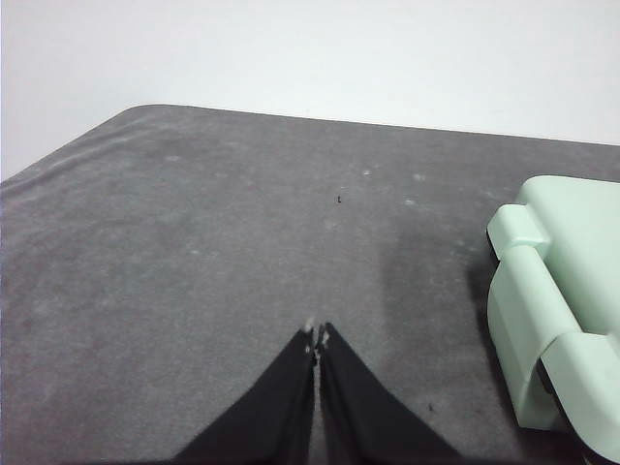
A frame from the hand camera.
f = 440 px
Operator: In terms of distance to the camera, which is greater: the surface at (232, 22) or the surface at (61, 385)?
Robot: the surface at (232, 22)
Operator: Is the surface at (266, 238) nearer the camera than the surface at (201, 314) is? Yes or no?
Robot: no
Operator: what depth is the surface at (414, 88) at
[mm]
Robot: approximately 668 mm
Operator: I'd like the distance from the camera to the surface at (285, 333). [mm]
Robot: approximately 296 mm
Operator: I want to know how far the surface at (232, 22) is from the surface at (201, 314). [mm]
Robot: approximately 487 mm
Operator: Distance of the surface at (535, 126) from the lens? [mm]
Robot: approximately 685 mm
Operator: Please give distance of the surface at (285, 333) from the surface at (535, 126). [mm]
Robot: approximately 578 mm
